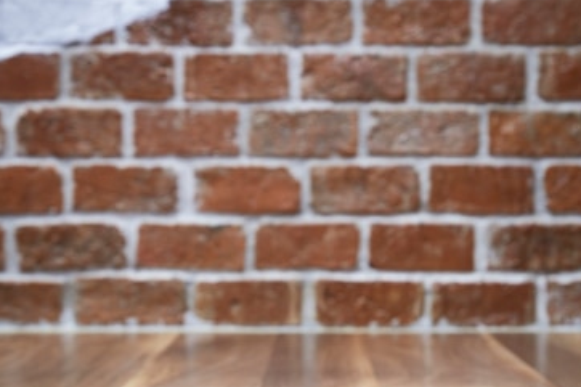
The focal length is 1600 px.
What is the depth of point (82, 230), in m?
3.049
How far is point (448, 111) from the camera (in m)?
3.055
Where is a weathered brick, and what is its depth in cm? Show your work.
Location: (365, 190)
Opposite edges: (312, 188), (418, 190)
Apparent span = √((418 - 312)² + (190 - 188)²) = 106 px
True span ≈ 20.3 cm
Depth = focal length × true span / apparent span = 1600 × 20.3 / 106 = 306.4 cm
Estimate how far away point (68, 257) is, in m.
3.056
